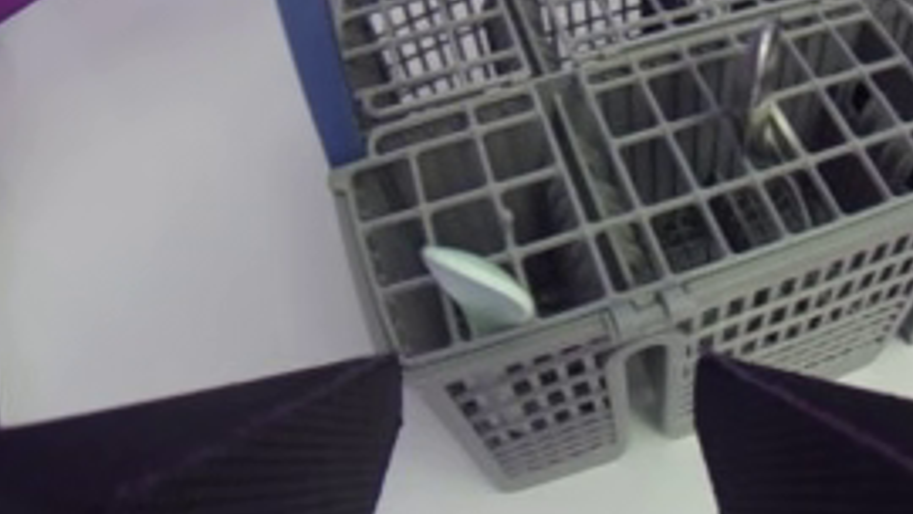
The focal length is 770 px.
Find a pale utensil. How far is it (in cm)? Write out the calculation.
Pixel: (471, 289)
Opposite edges: (450, 248), (513, 327)
Apparent span = √((513 − 450)² + (327 − 248)²) = 101 px
Real span ≈ 2.2 cm
Depth = focal length × real span ÷ apparent span = 770 × 2.2 ÷ 101 = 16.8 cm
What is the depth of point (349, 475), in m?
0.100
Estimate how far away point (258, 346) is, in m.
0.300
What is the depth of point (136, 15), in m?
0.461
